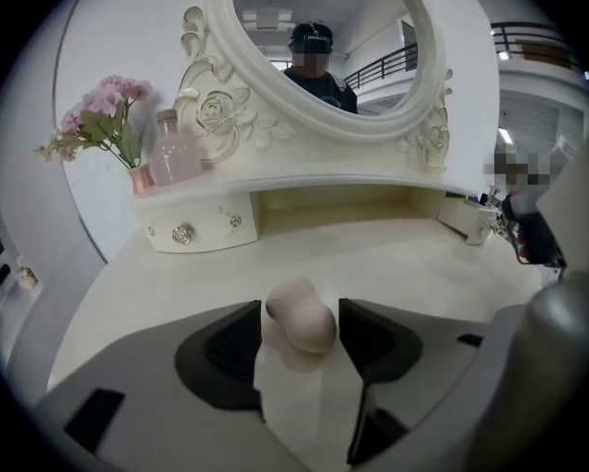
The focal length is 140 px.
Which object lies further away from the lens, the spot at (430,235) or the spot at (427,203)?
spot at (427,203)
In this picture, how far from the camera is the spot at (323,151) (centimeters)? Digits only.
24.7
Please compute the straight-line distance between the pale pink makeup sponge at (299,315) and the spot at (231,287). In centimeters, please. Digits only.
9.7
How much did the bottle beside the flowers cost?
I can't tell what the bottle cost from the photo.
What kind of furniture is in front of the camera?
It is a cream-white dressing table with ornate carved decoration.
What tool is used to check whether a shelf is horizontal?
A spirit level.
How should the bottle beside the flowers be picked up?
Grip it gently but securely around its body and keep it upright, since it may be breakable.
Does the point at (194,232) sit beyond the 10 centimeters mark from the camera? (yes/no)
Yes
